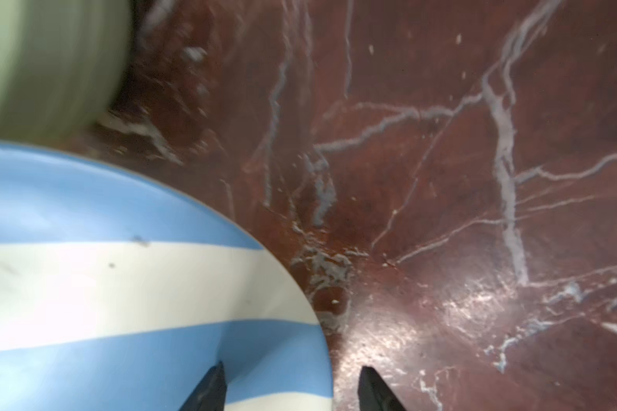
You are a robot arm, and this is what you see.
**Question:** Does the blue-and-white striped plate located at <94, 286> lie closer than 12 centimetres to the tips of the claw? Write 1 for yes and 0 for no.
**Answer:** 1

